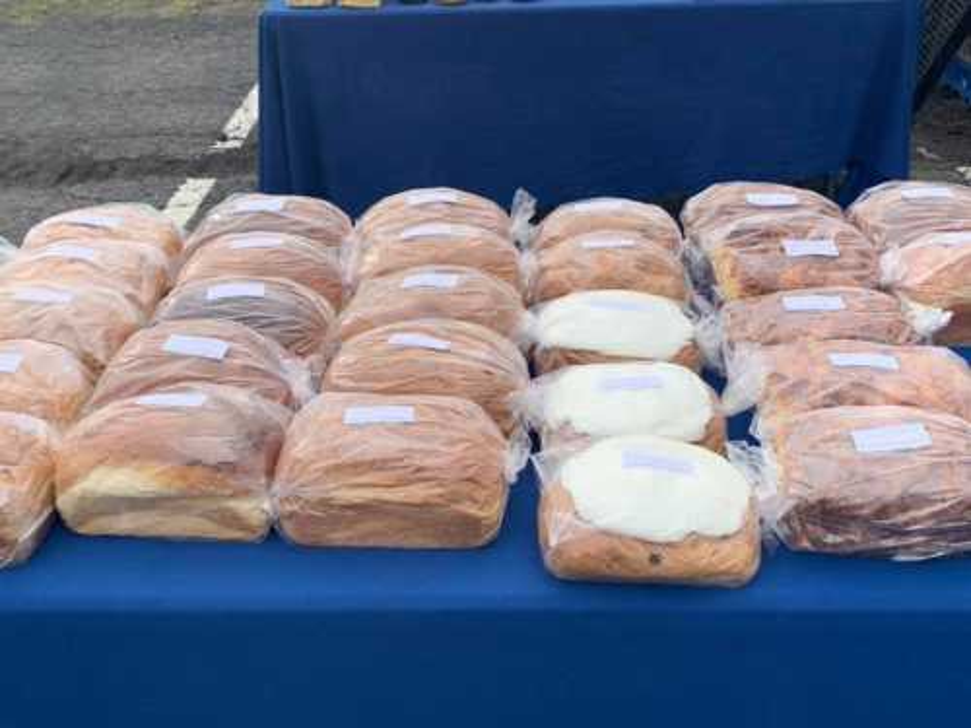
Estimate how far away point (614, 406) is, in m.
1.444
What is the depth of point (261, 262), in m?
1.819
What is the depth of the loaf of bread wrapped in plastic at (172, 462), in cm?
132.1
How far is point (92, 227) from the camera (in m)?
2.018
